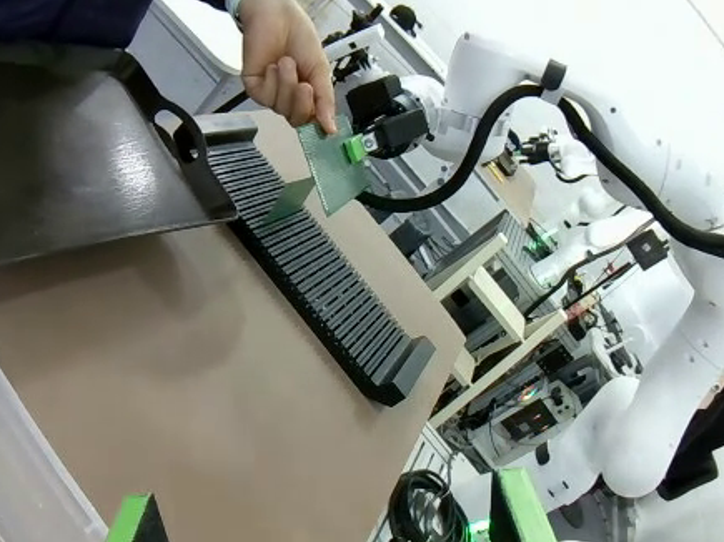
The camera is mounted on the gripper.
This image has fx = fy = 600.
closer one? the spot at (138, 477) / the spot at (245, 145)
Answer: The spot at (138, 477).
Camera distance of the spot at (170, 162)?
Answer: Approximately 71.6 centimetres.
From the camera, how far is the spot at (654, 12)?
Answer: Approximately 290.0 centimetres.
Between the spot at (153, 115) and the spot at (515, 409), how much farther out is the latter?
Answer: Approximately 199.2 centimetres.
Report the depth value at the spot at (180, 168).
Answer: Approximately 72.5 centimetres.
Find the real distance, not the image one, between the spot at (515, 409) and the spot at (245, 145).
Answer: Approximately 218.7 centimetres.
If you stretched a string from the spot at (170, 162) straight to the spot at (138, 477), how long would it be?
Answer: Approximately 40.6 centimetres.
